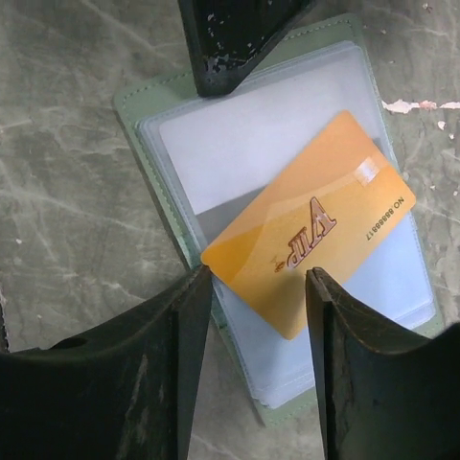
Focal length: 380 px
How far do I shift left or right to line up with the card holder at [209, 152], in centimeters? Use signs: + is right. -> -2.1
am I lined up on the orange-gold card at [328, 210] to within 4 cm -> Yes
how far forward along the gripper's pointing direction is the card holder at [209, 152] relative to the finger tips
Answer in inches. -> 1.2
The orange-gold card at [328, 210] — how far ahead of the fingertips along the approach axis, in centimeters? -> 2.5
